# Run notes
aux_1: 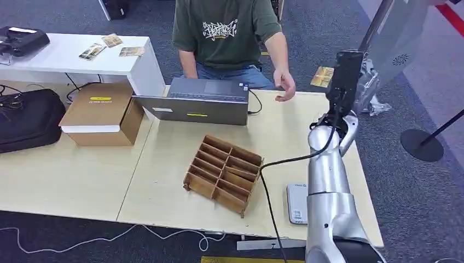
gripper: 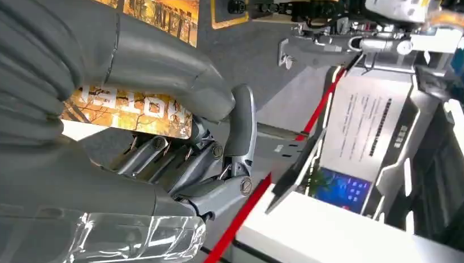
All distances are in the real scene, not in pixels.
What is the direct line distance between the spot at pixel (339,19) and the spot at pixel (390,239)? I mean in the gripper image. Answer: About 259 centimetres, straight-line.
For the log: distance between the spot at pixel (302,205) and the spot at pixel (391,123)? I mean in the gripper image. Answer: About 441 centimetres apart.
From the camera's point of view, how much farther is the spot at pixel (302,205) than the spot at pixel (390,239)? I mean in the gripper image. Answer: 56 centimetres behind.
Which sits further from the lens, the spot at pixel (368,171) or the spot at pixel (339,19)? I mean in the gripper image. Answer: The spot at pixel (368,171) is deeper.
